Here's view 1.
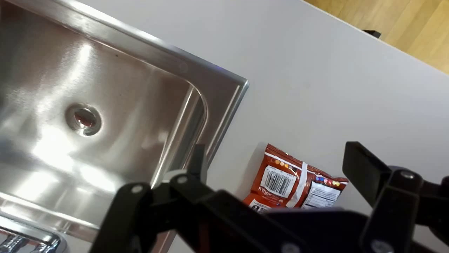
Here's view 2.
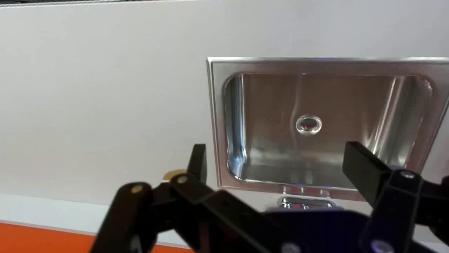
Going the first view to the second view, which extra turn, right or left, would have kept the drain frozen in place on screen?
Right.

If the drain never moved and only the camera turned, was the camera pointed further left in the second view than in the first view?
Yes.

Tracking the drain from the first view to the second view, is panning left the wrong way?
Yes.

